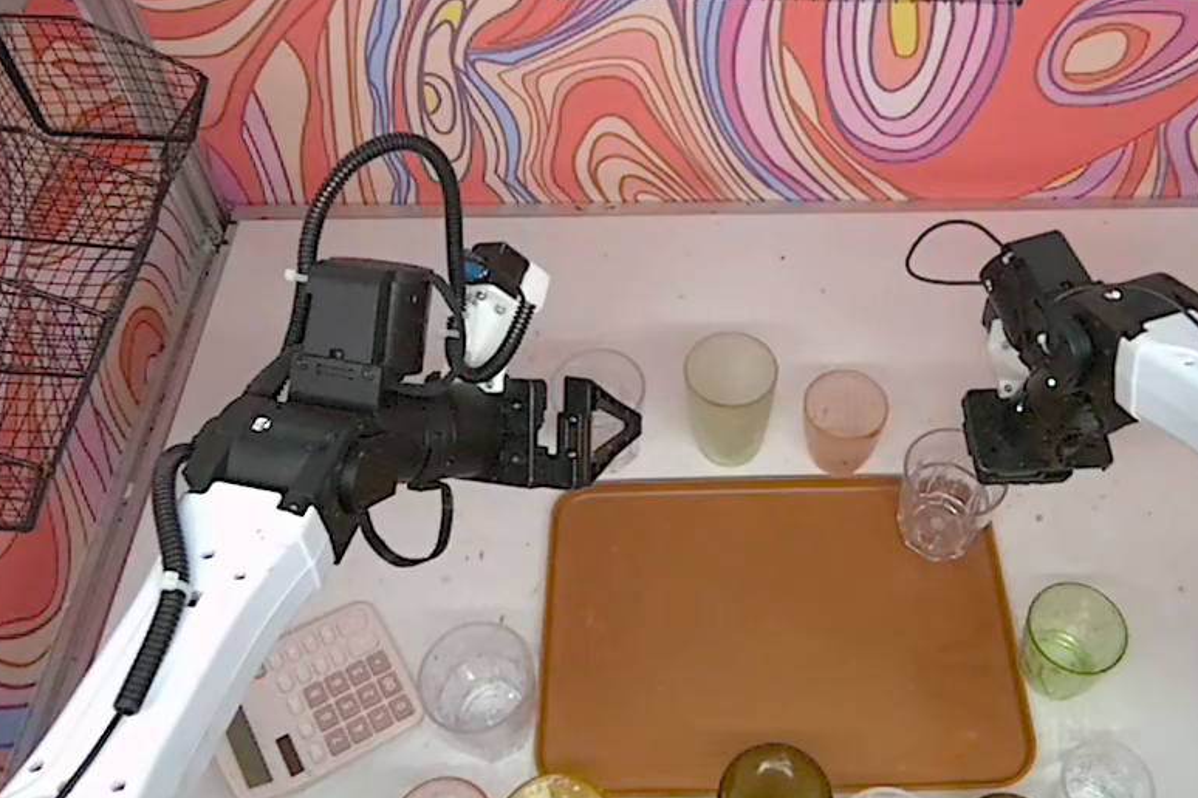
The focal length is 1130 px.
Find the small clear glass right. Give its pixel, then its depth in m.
(1105, 792), 0.834 m
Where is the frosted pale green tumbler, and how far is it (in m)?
(734, 371), 0.977 m
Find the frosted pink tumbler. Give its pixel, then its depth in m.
(844, 410), 1.018 m
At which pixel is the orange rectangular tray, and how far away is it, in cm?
(687, 627), 92.4 cm
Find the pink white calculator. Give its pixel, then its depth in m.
(335, 687), 0.881 m
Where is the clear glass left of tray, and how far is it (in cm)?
(475, 682), 89.6 cm
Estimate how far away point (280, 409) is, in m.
0.556
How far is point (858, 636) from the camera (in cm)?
91.9
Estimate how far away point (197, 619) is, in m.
0.472
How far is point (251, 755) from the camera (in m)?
0.835
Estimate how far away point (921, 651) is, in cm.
90.8
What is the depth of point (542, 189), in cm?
125.2
